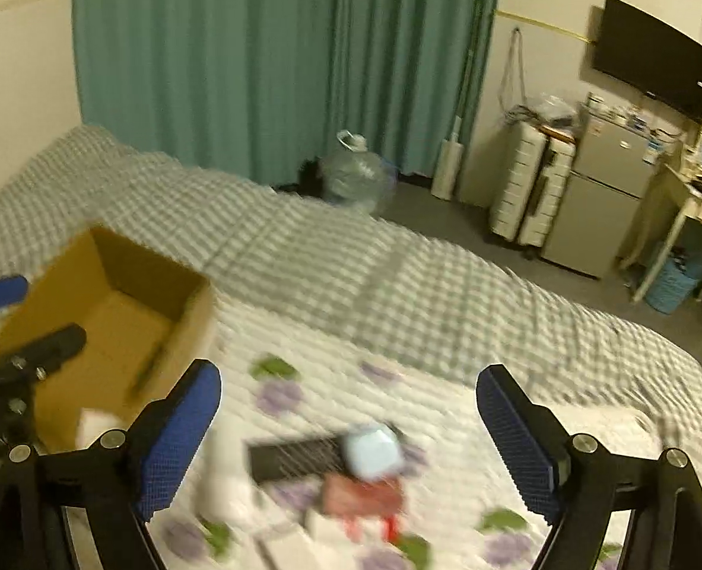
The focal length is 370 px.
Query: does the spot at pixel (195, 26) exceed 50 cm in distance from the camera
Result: yep
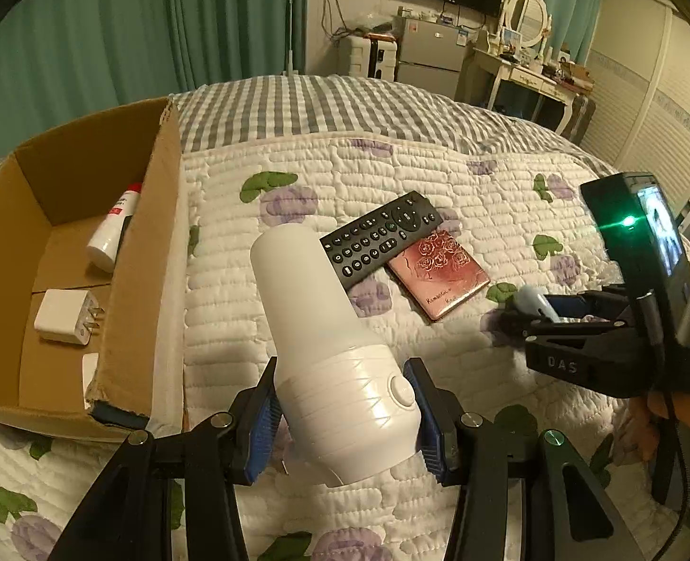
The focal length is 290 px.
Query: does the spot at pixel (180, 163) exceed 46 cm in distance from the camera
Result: nope
